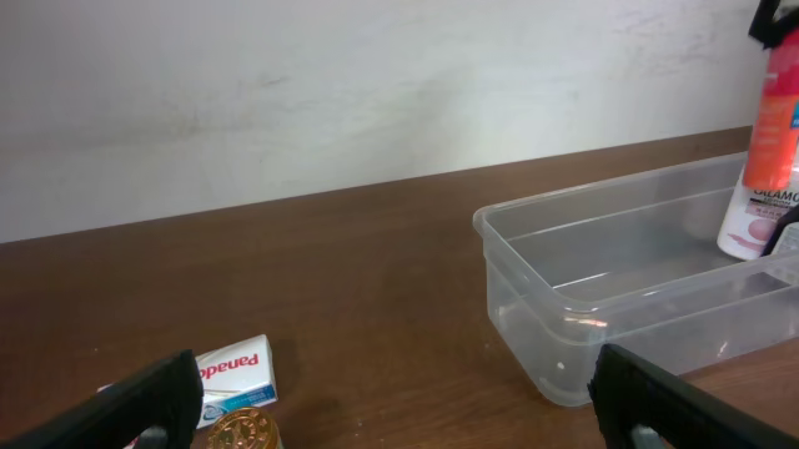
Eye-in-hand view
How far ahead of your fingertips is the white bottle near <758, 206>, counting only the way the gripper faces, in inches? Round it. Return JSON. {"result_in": 10}
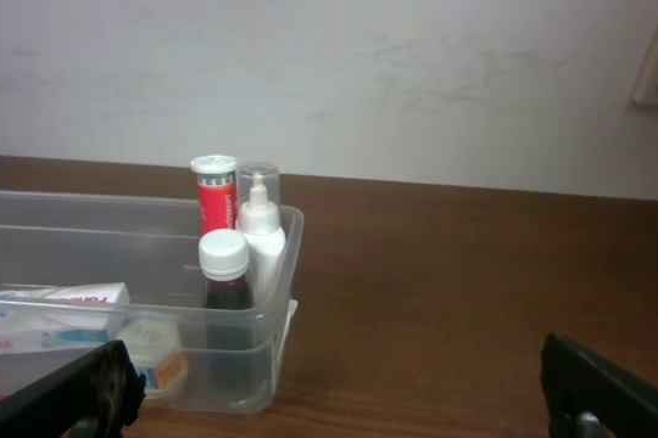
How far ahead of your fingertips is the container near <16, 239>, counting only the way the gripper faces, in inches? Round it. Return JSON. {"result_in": 9}
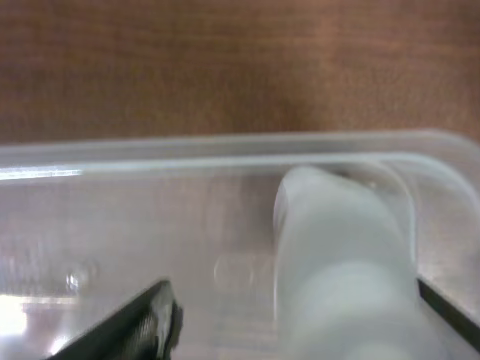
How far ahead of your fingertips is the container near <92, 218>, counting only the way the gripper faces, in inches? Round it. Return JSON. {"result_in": 3}
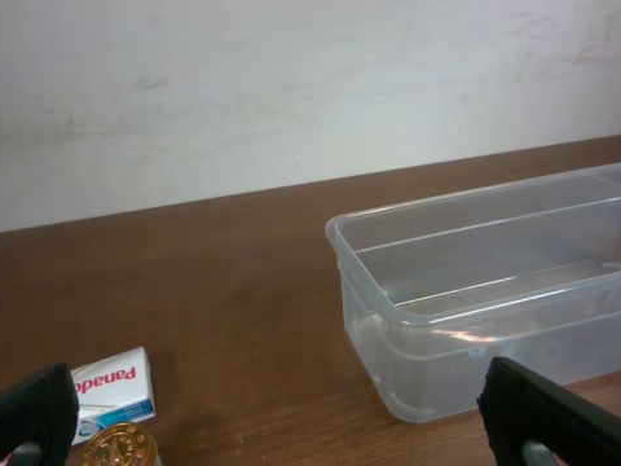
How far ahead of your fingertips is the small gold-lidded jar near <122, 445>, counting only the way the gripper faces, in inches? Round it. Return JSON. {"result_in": 3}
